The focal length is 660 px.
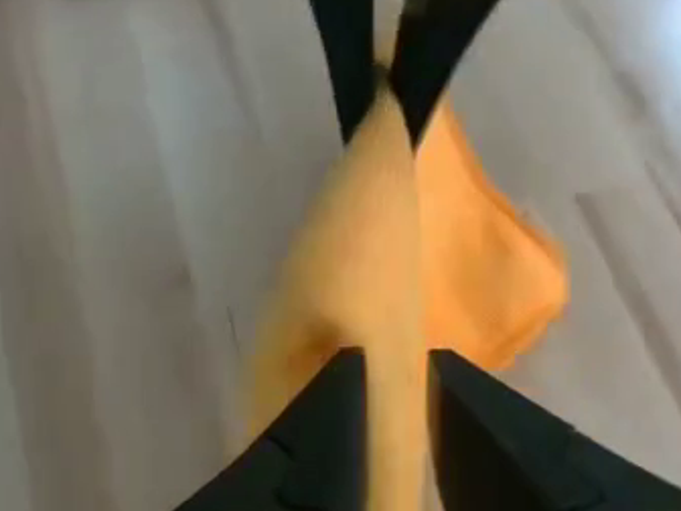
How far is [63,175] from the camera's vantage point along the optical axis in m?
0.29

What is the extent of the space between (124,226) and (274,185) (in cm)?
6.7

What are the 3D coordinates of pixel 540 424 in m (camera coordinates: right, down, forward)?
(0.024, 0.020, 0.077)

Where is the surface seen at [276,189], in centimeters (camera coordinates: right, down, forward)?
(-2.8, -2.9, 29.8)

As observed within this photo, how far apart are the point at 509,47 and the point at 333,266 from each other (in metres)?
0.25

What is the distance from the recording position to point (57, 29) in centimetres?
32.9

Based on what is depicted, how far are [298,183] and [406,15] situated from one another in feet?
0.42

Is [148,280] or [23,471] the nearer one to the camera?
[23,471]

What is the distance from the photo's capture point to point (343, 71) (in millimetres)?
170

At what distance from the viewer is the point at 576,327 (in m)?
0.28

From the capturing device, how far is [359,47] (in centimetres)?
16.7

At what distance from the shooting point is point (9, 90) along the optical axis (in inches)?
12.23

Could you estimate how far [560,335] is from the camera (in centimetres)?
27.7

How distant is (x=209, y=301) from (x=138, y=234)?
0.04 meters

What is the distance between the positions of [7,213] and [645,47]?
32.8 cm

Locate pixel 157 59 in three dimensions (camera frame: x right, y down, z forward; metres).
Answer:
(-0.089, -0.096, 0.324)

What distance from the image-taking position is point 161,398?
25.3 cm

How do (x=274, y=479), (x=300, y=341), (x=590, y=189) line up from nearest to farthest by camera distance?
(x=274, y=479) < (x=300, y=341) < (x=590, y=189)

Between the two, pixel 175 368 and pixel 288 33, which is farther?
pixel 288 33

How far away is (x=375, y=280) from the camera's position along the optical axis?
0.471 ft

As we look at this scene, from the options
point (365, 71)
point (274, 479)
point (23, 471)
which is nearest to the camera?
point (274, 479)

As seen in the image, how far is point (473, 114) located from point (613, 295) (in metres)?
0.11
